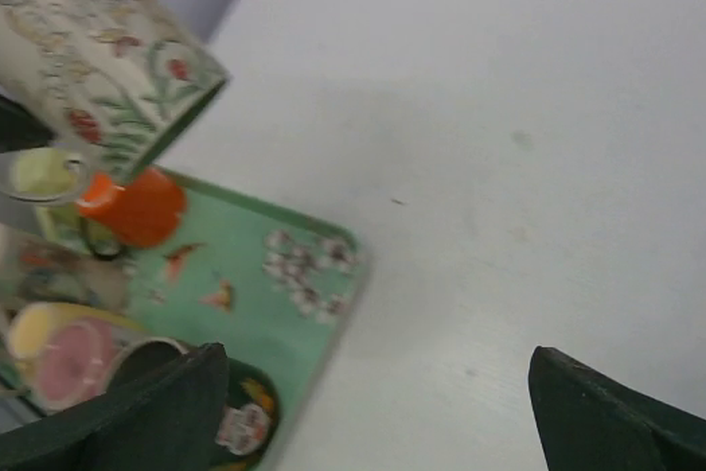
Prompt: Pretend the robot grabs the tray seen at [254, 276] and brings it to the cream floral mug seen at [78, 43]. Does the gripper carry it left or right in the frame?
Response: left

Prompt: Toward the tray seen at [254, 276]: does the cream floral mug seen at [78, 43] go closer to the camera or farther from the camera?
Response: farther

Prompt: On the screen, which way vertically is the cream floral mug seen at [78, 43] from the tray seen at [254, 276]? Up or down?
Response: up

